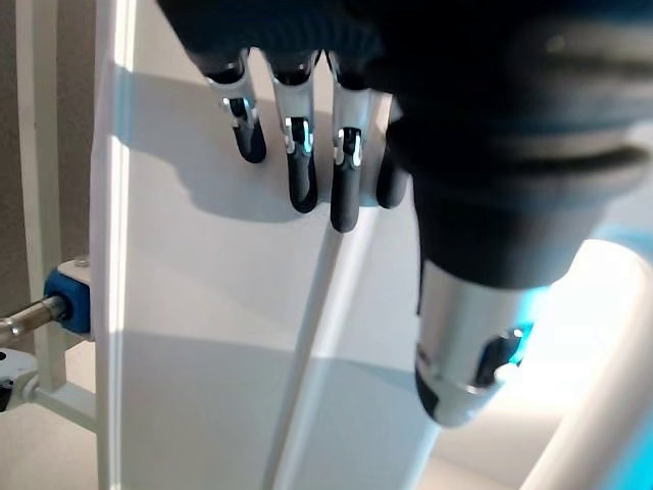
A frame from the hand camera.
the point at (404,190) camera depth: 132 mm.
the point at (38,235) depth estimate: 369 mm.
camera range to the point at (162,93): 142 mm.
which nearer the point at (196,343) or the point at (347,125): The point at (347,125).
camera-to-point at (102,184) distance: 158 mm.
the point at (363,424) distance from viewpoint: 153 mm.
